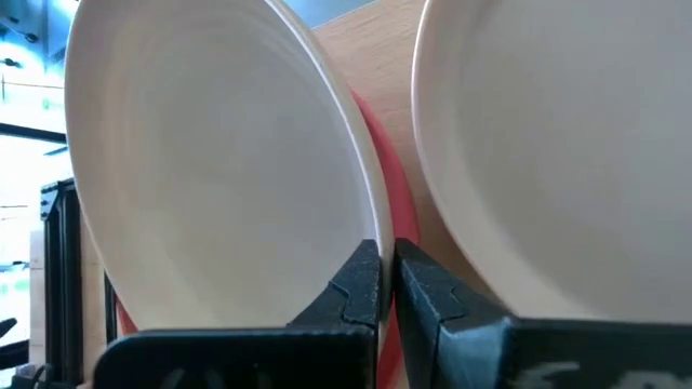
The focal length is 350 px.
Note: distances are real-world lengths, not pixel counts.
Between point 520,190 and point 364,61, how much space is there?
98 mm

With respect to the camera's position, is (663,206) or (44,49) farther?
(44,49)

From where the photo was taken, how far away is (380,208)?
92 mm

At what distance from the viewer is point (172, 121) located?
176 millimetres

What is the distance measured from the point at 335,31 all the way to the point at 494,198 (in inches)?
4.73

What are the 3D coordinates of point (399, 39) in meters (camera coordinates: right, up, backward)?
(0.023, 0.075, -0.169)

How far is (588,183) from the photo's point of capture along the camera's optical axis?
13.1 cm

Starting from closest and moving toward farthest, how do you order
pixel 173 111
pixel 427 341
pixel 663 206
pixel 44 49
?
pixel 427 341
pixel 663 206
pixel 173 111
pixel 44 49

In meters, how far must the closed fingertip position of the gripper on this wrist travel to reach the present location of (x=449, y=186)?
0.040

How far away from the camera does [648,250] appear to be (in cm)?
12.2

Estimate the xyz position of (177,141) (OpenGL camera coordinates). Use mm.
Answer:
(-90, 28, -179)

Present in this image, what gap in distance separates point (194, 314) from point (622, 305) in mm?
192

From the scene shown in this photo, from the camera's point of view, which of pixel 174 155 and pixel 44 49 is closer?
pixel 174 155

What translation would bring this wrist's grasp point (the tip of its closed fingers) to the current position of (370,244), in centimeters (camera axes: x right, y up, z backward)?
(-0.6, 0.5, 1.2)

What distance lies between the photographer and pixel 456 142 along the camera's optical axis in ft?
0.454

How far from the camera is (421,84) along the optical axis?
0.132 meters

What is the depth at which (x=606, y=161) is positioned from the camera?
12.8 centimetres

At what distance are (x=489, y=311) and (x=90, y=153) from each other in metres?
0.211

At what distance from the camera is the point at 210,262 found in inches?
7.26

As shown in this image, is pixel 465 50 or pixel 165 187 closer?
pixel 465 50

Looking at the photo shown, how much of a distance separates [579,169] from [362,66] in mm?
108

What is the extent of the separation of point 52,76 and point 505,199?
3.395 m

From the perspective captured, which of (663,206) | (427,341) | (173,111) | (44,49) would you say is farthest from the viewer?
(44,49)

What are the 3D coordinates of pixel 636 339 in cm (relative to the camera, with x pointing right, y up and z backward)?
(2.8, -1.4, -3.4)

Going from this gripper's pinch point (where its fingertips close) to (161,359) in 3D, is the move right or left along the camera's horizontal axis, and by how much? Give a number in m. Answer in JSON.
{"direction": "left", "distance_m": 0.029}

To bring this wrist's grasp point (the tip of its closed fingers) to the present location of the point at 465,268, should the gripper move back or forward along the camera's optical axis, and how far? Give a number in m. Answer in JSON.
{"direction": "forward", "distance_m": 0.041}

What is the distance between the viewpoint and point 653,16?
124 millimetres
